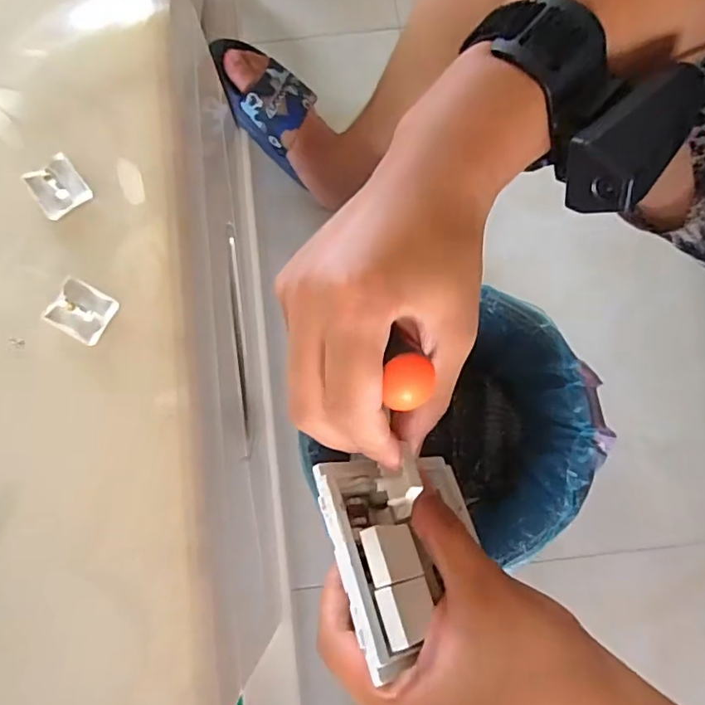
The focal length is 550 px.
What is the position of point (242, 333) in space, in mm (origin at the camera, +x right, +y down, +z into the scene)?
(-112, -18, 561)

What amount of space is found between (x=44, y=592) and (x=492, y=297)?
15.48 inches

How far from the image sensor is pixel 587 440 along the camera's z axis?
0.462 metres

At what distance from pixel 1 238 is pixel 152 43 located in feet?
0.493

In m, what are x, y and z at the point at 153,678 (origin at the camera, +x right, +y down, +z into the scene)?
(-0.102, 0.168, 0.277)

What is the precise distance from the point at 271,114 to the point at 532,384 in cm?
44.9

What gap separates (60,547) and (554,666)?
0.250 meters

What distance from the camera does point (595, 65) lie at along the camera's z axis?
0.229 m

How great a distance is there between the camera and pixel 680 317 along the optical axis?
81.5 cm

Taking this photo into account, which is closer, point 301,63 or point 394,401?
point 394,401

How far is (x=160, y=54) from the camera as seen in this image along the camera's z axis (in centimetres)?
34.8

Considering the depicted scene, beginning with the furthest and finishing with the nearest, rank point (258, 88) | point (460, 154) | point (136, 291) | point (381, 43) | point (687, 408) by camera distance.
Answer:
point (381, 43), point (687, 408), point (258, 88), point (136, 291), point (460, 154)

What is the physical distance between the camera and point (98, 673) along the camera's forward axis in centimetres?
27.5

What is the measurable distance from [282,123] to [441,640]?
0.649 m

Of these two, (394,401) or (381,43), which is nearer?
(394,401)

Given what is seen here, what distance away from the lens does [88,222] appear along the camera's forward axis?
32.7 centimetres

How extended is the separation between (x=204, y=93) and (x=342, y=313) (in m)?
0.584

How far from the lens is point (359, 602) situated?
0.200m

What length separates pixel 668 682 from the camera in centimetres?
63.2

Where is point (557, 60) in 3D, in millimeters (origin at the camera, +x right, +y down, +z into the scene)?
(82, -116, 223)

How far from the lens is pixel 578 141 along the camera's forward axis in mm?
220

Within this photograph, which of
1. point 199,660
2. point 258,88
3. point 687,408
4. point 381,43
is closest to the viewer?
point 199,660

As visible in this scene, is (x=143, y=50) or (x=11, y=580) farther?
(x=143, y=50)
